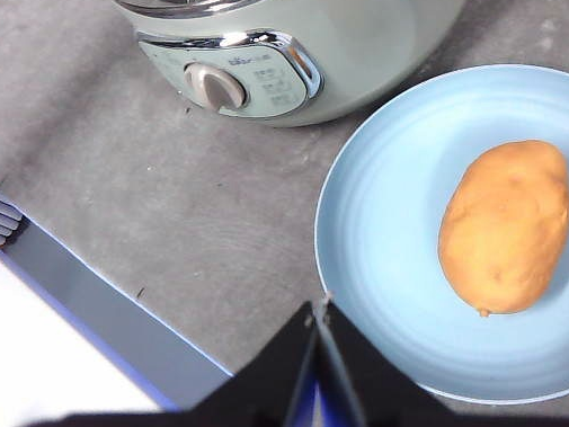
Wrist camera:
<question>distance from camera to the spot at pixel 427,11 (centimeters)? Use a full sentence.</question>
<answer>The z-distance from the camera to the spot at pixel 427,11 is 30.2 cm.</answer>
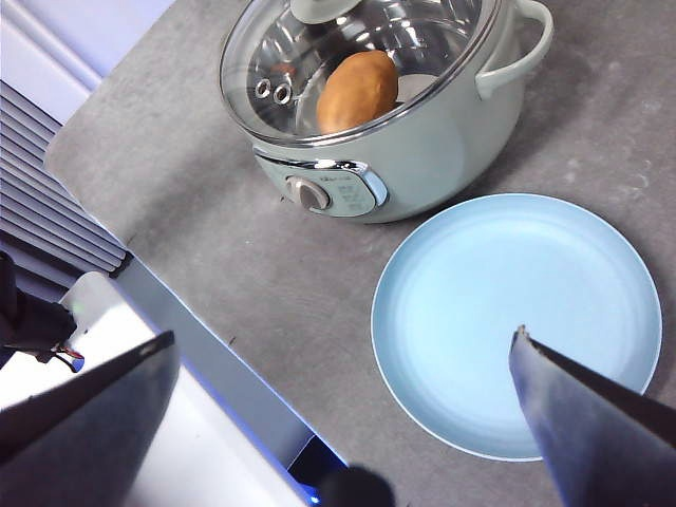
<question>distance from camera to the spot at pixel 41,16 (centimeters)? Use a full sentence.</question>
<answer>The z-distance from the camera to the spot at pixel 41,16 is 113.6 cm.</answer>
